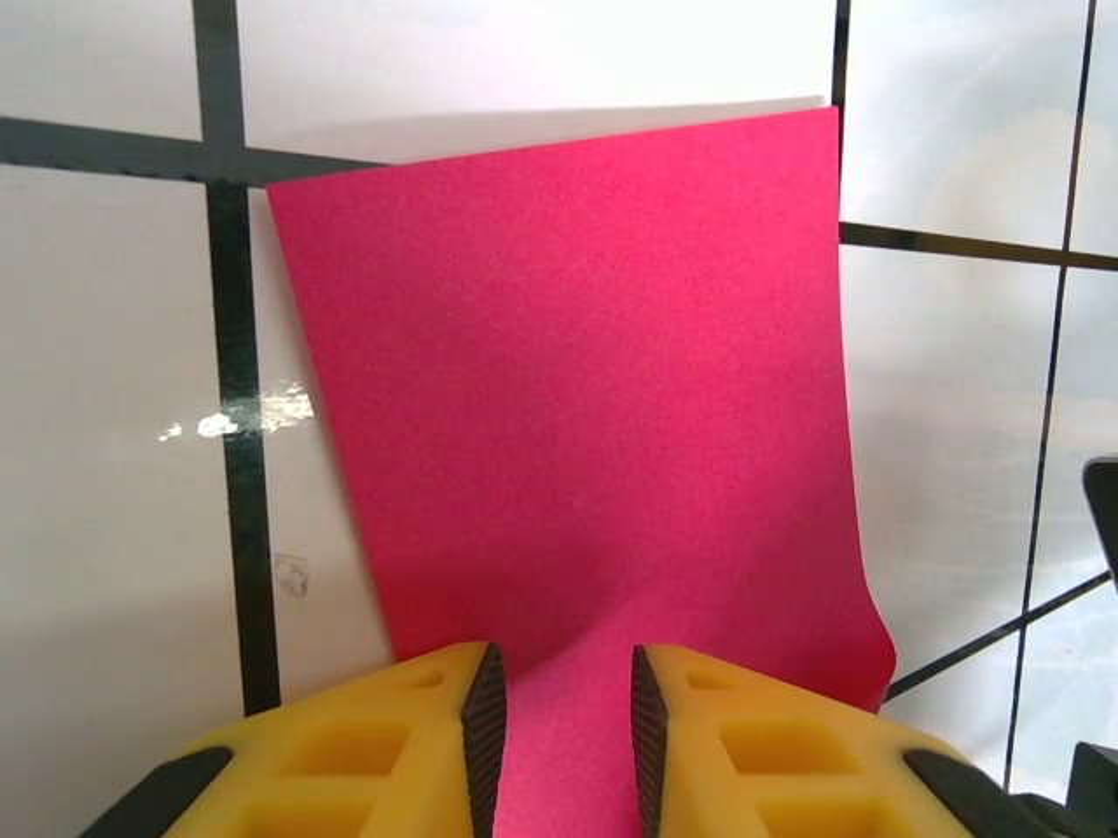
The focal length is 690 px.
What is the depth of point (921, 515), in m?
0.15
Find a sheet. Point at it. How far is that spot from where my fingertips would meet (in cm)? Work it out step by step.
Where the fingertips would meet: pixel (566, 674), depth ~ 9.4 cm
Sheet: pixel (594, 400), depth ~ 9.8 cm
Ahead = object depth - fingertip depth = 9.8 - 9.4 = 0.4 cm
Right of the fingertips ~ 0.4 cm
Down from the fingertips ~ -3.7 cm
Straight-line distance = sqrt(ahead**2 + right**2 + down**2) = sqrt(0.4**2 + 0.4**2 + (-3.7)**2) = 3.7 cm
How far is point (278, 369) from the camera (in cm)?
7.4
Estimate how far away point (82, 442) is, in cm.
6.5
